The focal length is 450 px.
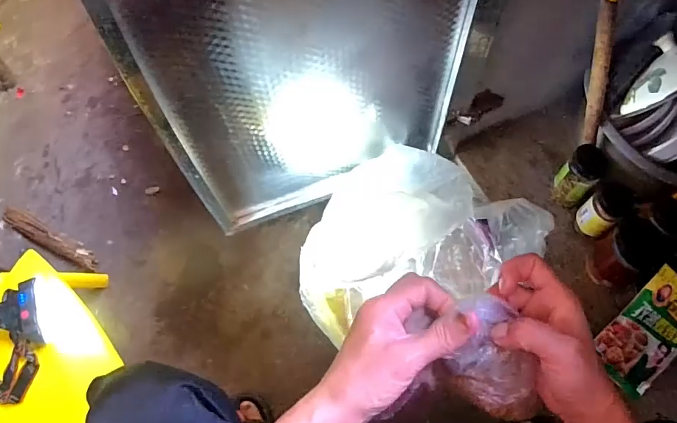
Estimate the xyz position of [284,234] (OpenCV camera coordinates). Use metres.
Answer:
(-0.103, 0.043, 0.859)

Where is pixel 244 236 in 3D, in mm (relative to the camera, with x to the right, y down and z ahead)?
(-185, 47, 881)

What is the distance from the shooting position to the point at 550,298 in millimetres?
290

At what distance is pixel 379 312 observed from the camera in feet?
1.01

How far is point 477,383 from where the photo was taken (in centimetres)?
30.4

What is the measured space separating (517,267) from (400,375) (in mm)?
116

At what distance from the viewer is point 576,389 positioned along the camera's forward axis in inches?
10.28

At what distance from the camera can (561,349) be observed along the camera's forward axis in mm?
264

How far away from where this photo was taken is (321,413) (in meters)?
0.28

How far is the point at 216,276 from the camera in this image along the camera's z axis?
859 millimetres

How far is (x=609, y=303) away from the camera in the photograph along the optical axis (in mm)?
648

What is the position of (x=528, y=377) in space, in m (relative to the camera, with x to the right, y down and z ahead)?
(0.140, 0.123, 0.299)

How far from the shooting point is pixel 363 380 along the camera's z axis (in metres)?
0.28
